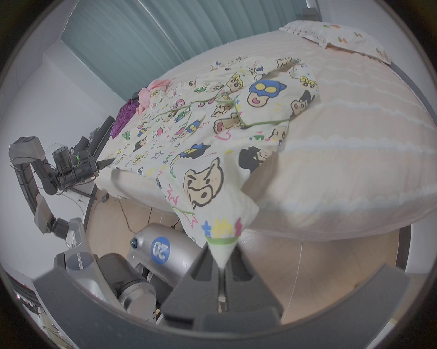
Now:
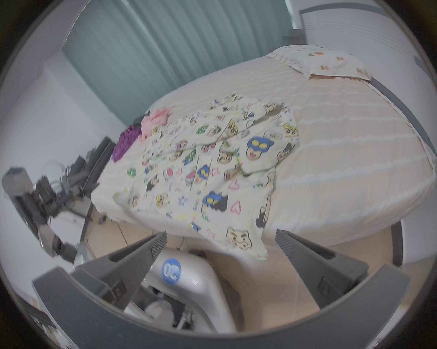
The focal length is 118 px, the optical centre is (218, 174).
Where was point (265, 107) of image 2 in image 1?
[277, 60]
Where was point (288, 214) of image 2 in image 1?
[307, 188]
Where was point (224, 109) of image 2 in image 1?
[227, 69]
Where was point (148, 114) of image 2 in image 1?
[147, 86]
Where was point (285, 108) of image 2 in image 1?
[301, 64]
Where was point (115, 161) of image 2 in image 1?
[113, 137]
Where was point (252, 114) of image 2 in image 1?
[261, 68]
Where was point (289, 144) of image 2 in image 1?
[307, 92]
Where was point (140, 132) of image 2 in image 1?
[138, 105]
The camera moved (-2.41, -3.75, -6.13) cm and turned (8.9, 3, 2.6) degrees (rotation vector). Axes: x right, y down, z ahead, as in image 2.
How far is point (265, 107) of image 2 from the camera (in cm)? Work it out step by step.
In image 1: (277, 60)
Lens distortion: too large to triangulate
Estimated depth ≈ 28.1 cm
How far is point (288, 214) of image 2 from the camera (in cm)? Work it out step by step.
In image 1: (307, 188)
Lens distortion: too large to triangulate
Estimated depth ≈ 16.9 cm
